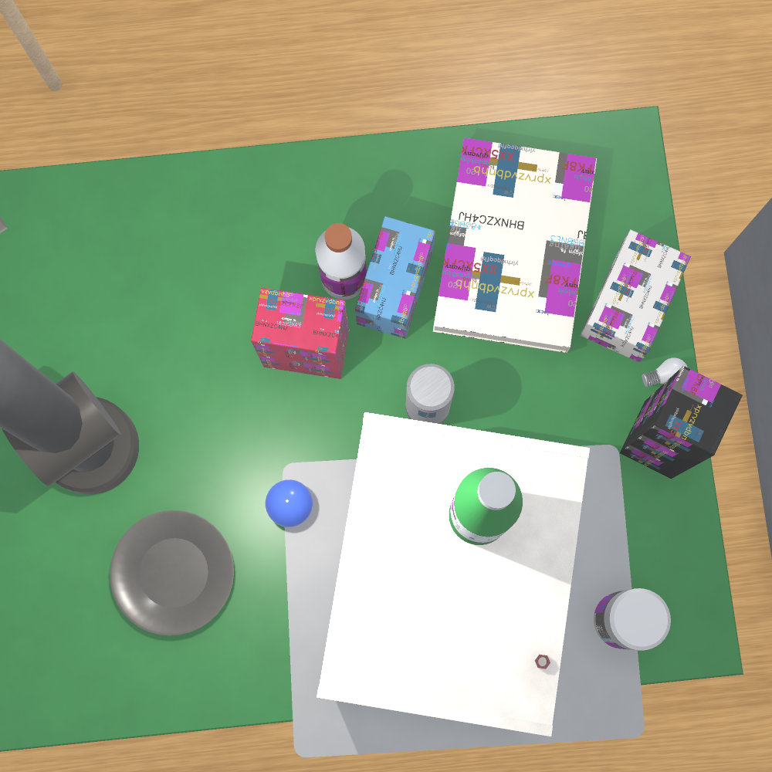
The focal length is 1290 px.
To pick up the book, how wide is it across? About 0.16 meters
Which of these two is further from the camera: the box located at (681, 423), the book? The book
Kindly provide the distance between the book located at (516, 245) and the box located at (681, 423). About 0.34 meters
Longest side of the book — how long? About 0.24 meters
